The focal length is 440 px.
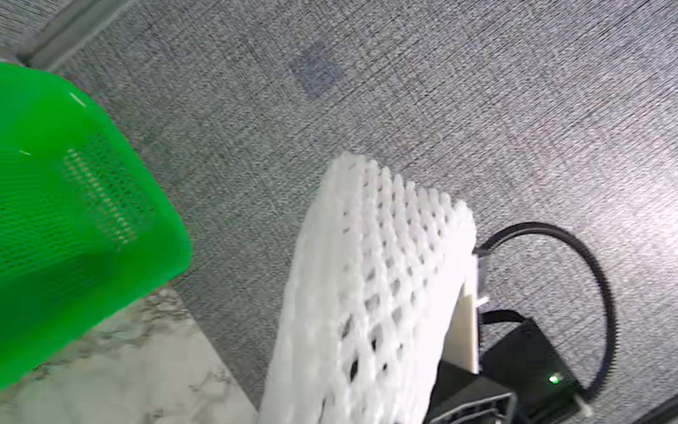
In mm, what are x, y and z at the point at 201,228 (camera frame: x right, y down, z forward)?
(-222, 25, 746)

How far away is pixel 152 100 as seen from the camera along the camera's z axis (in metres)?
0.729

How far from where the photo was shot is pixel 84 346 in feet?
1.627

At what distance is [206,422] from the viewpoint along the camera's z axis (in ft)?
1.934

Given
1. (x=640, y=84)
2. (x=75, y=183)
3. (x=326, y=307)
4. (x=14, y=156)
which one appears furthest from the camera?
(x=640, y=84)

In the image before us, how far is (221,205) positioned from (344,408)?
67.9 centimetres

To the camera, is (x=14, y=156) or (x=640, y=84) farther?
(x=640, y=84)

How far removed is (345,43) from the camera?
27.02 inches

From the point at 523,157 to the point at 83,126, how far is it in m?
0.613

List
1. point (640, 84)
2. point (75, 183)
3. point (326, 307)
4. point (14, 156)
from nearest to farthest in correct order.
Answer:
point (326, 307) → point (14, 156) → point (75, 183) → point (640, 84)

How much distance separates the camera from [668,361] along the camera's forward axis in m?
0.673

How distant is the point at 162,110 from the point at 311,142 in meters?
0.246

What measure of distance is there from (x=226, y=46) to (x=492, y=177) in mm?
464

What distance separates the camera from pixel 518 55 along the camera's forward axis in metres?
0.654

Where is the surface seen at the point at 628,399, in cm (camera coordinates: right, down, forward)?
(46.6, 28.0, 68.8)

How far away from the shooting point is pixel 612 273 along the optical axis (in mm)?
669

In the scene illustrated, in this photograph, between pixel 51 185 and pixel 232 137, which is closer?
pixel 51 185

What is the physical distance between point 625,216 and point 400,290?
2.295 feet

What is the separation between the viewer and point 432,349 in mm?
111

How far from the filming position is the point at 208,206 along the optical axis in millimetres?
741

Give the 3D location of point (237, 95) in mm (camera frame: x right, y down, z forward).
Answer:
(-158, -175, 715)

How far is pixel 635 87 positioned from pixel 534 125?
15.9 centimetres

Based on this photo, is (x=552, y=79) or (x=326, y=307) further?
(x=552, y=79)
